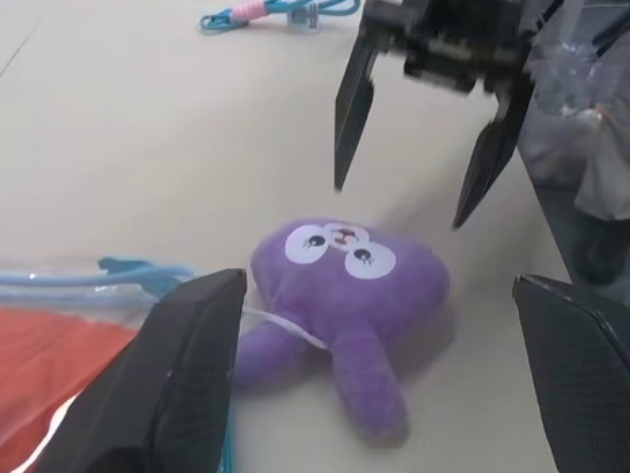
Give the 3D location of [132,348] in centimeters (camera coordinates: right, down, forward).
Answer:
(-2.4, 1.5, 7.1)

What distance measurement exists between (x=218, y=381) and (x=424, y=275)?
185mm

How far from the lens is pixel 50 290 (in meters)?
0.294

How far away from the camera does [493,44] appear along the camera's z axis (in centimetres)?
22.3

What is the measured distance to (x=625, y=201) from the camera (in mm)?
994

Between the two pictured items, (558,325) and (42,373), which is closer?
(558,325)

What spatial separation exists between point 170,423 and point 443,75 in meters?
0.223

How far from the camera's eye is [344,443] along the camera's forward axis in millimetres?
230

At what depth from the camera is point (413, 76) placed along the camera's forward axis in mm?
260

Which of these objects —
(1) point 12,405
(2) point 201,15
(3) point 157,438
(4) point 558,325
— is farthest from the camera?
(2) point 201,15

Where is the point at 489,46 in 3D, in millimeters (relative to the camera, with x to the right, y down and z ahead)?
(73, -80, 224)

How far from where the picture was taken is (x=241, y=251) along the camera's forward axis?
307 millimetres

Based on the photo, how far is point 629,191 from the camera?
0.985m

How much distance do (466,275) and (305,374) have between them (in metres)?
0.105

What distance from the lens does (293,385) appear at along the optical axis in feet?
0.813

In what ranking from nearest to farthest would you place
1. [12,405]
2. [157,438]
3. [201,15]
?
[157,438], [12,405], [201,15]

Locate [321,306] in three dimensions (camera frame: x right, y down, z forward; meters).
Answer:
(0.003, 0.033, 0.247)

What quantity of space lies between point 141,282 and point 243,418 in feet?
0.313

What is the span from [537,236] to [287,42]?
0.288m

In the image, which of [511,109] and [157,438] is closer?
[157,438]

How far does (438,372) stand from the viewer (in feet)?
0.814

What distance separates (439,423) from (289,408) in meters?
0.068
